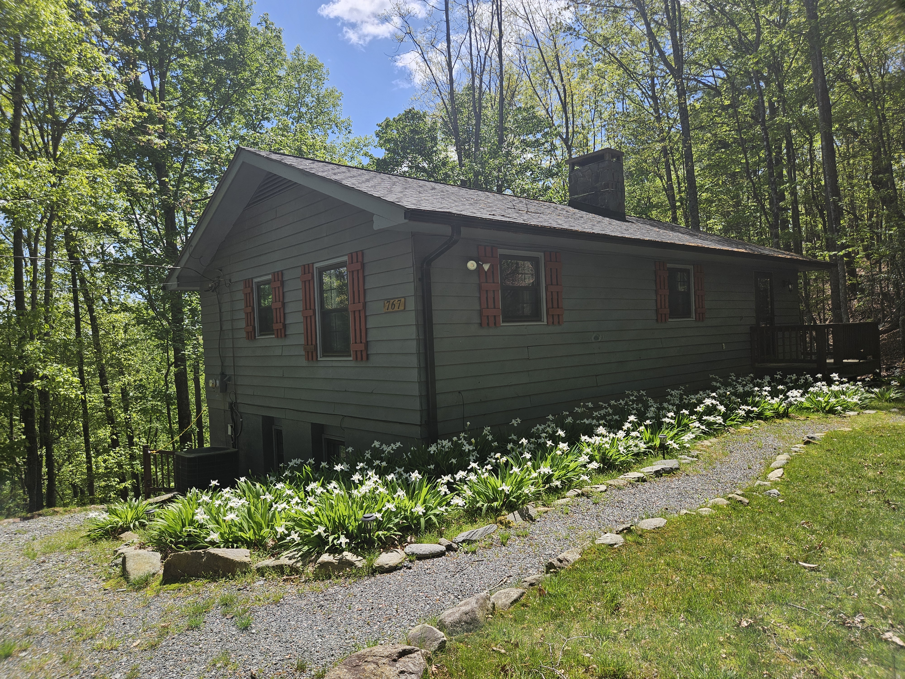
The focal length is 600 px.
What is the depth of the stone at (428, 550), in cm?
450.0
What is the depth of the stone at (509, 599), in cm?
359.3
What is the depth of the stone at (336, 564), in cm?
430.8
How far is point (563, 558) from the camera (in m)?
3.872
